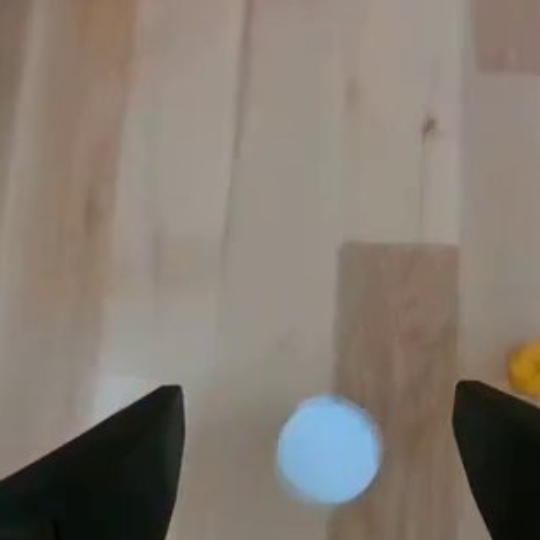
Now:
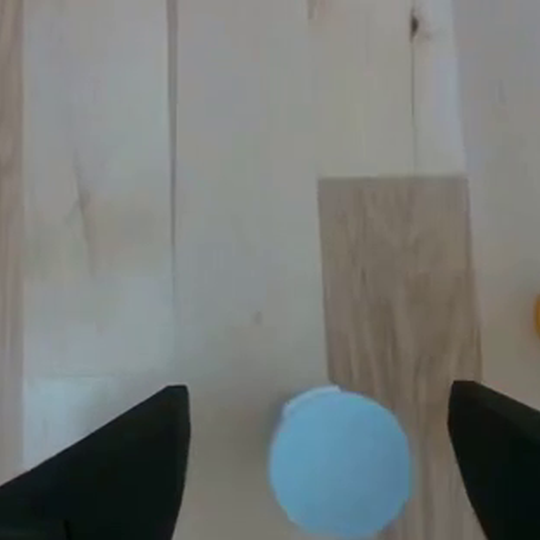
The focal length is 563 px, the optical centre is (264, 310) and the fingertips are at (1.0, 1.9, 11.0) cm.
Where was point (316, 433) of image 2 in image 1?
[317, 438]
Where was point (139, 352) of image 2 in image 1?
[185, 362]
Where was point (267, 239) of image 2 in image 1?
[294, 285]
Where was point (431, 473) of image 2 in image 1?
[409, 483]
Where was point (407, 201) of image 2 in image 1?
[409, 264]
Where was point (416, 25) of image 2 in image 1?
[430, 125]
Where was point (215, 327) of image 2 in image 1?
[246, 349]
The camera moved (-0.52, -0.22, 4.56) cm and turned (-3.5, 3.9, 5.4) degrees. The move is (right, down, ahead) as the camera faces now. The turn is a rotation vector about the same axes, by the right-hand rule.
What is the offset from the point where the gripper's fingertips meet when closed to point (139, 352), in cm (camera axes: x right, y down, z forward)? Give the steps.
Same point in image 1: (185, 362)
Lens distortion: small
With the camera's turn undone = (185, 362) rotated by (3.5, -3.9, -5.4) degrees = (150, 337)
Disparity in y = 337 - 352 = -15 px
Pixels from centre = 337 - 310 = 27 px
Depth = (focal length · move down - pixels from centre · move ahead) / disparity = (563 · (-0.22) - 27 · 4.56) / (-15) = (-123.86 - 123.12) / (-15) = -246.98 / (-15) = 16.5 cm
Right of the camera = (x - centre x) · depth / focal length = (139 - 264) · 16.5 / 563 = -3.7 cm
Down from the camera = (y - centre y) · depth / focal length = (352 - 310) · 16.5 / 563 = 1.2 cm
Offset = (right, down, depth) - fingertips = (-3.7, 1.2, 16.5) - (1.0, 1.9, 11.0) = (-4.7, -0.7, 5.5) cm
If I closed now, would that point be between the fingertips? no
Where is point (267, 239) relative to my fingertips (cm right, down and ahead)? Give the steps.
Same point in image 1: (294, 285)
Lens distortion: small
With the camera's turn undone = (294, 285) rotated by (3.5, -3.9, -5.4) degrees = (252, 250)
Disparity in x = 252 - 267 = -15 px
Pixels from centre = 252 - 264 = -12 px
Depth = (focal length · move right - pixels from centre · move ahead) / disparity = (563 · (-0.52) - (-12) · 4.56) / (-15) = (-292.76 - (-54.72)) / (-15) = -238.04 / (-15) = 15.9 cm
Right of the camera = (x - centre x) · depth / focal length = (267 - 264) · 15.9 / 563 = 0.1 cm
Down from the camera = (y - centre y) · depth / focal length = (239 - 310) · 15.9 / 563 = -2.0 cm
Offset = (right, down, depth) - fingertips = (0.1, -2.0, 15.9) - (1.0, 1.9, 11.0) = (-0.9, -3.9, 4.9) cm
If I closed now, would that point be between the fingertips? no
